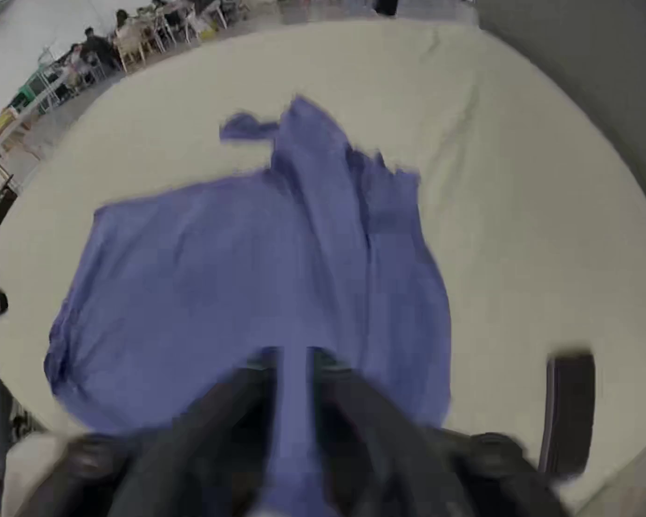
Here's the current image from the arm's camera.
- whats closer to the camera pixel [83, 290] or pixel [472, 411]
- Pixel [472, 411] is closer.
- What distance is pixel [401, 351] from the camera at? Round it.
- 24 centimetres or so.
- What's the range from the camera to pixel [329, 225]? Round it.
- Looks like 30 centimetres.
- Distance of pixel [255, 324] from the lens? Round it.
- 27 centimetres.
- Give me the direct distance from pixel [329, 225] to pixel [401, 351]. Round it.
- ~16 centimetres
- Are the camera and pixel [189, 233] separated by more than 70 centimetres? Return a boolean.
- False
- Estimate depth: pixel [316, 177]. Round it.
- It's 33 centimetres away.
